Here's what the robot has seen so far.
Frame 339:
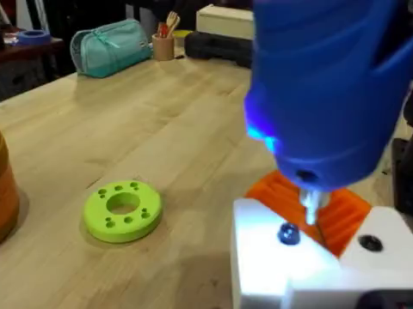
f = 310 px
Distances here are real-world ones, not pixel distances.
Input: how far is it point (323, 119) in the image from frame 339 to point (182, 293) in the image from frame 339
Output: 26.4 cm.
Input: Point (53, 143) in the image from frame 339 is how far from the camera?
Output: 50.0 cm.
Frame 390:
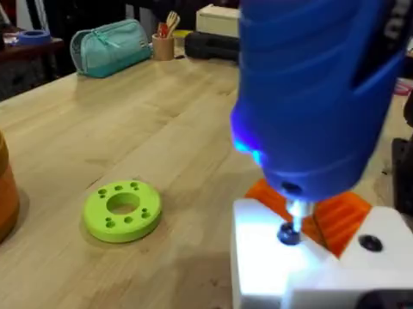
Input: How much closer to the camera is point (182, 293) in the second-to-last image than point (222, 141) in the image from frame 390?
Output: 22.8 cm.
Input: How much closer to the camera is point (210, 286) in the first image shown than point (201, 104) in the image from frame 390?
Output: 34.1 cm.
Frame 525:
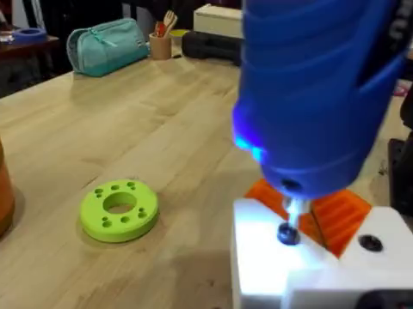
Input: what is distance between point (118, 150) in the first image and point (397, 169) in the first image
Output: 42.7 cm.
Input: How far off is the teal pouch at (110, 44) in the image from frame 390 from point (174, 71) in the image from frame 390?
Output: 15.7 cm.
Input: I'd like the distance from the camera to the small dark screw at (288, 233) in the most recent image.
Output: 9.7 cm.
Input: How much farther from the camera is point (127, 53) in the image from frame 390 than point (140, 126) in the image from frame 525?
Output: 21.6 cm.
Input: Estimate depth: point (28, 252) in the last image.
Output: 32.7 cm.
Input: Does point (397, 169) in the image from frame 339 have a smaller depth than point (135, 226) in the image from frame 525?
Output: No.
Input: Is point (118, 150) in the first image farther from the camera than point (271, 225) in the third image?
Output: Yes.
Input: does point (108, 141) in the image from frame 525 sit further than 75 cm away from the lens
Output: No.
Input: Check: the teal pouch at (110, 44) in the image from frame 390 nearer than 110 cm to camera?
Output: Yes.
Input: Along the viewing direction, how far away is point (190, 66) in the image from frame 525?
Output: 82.5 cm.
